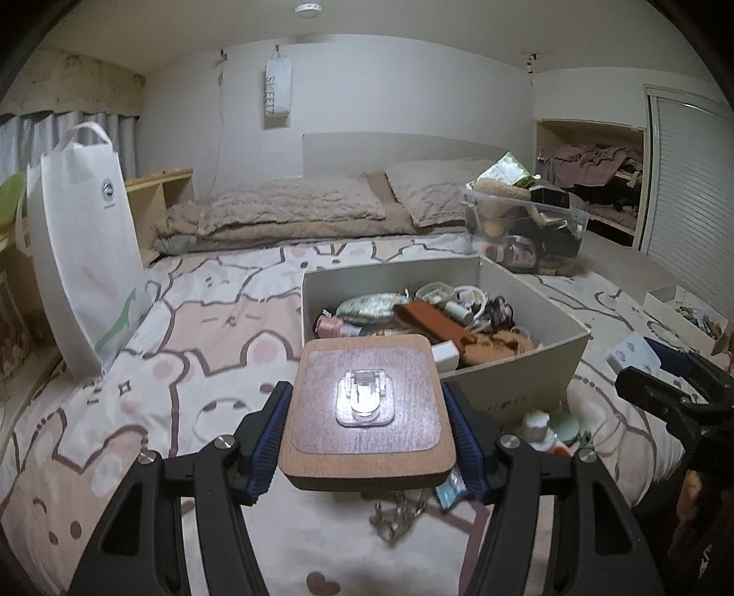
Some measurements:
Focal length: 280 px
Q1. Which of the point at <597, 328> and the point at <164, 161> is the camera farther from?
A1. The point at <164, 161>

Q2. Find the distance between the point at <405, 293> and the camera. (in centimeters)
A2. 44.9 centimetres

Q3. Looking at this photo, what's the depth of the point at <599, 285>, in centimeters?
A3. 60.2 centimetres

